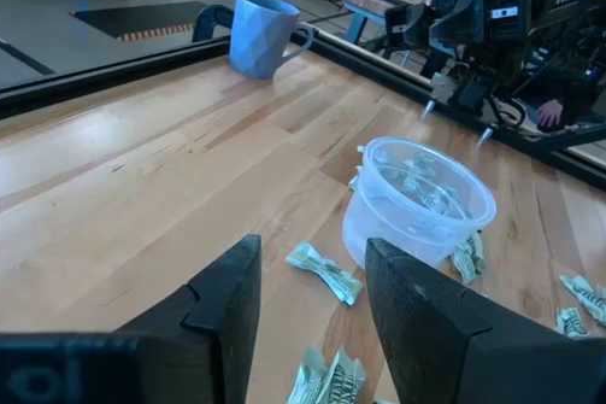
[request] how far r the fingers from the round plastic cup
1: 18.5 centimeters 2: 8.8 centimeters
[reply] 1
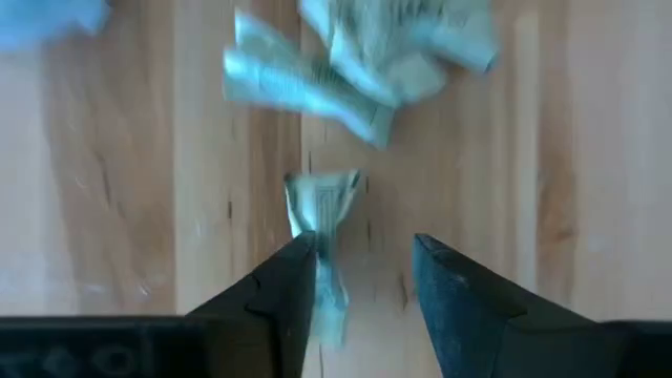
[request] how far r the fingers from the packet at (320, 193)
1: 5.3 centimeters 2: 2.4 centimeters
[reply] 2
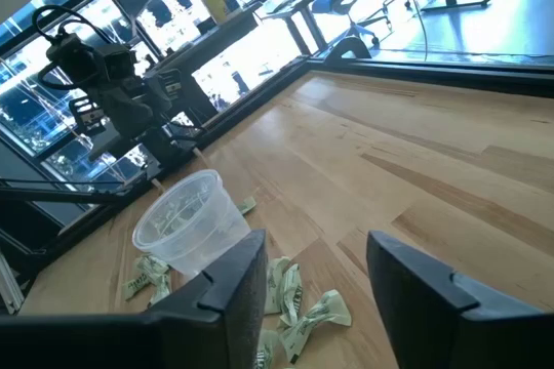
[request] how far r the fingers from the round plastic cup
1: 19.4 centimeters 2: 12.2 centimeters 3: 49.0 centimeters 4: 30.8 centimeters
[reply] 1
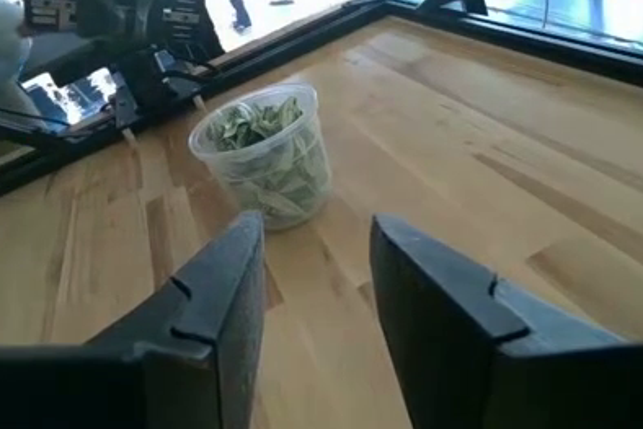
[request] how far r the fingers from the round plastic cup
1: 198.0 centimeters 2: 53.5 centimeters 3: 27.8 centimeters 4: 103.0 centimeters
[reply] 3
